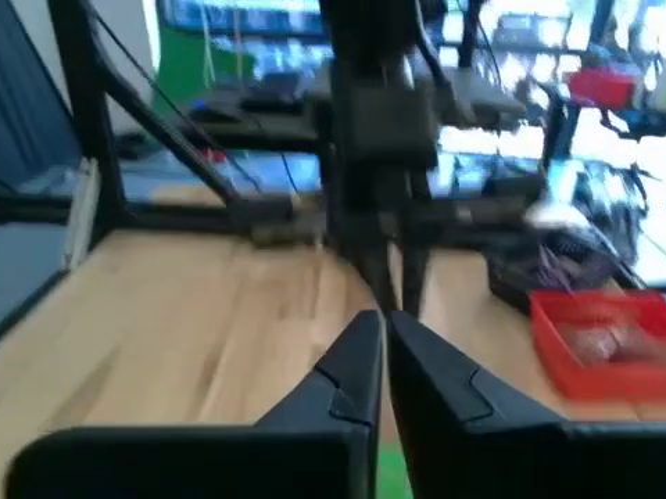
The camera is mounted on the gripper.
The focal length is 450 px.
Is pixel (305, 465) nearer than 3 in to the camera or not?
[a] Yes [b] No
[a] Yes
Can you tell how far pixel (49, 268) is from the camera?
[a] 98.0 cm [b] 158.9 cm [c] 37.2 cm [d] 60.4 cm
[d] 60.4 cm
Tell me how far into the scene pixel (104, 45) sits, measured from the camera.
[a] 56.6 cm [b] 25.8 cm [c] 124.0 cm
[a] 56.6 cm
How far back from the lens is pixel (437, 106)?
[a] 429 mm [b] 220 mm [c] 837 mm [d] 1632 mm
[b] 220 mm
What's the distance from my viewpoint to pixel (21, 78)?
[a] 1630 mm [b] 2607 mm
[b] 2607 mm
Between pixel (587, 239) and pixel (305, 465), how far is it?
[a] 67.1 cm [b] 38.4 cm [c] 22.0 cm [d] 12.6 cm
[a] 67.1 cm
